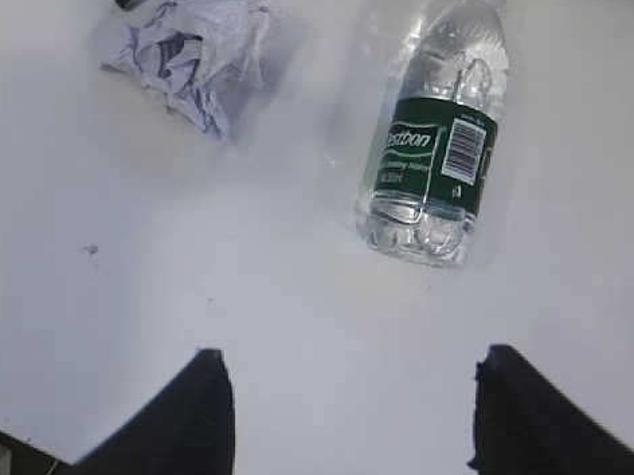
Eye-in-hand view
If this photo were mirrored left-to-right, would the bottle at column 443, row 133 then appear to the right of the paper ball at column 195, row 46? No.
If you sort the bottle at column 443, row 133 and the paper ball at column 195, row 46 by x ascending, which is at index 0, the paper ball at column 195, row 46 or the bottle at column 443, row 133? The paper ball.
